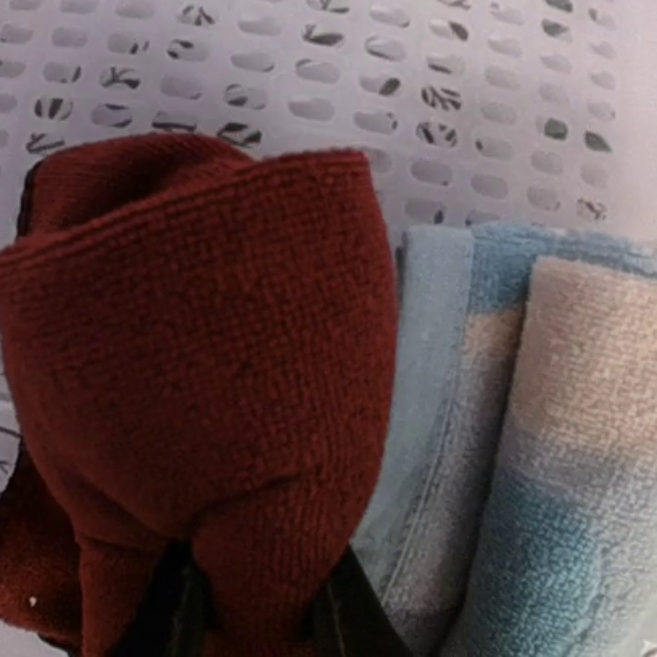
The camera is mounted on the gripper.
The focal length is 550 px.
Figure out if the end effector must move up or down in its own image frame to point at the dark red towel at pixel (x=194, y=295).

Up, as the camera sees it.

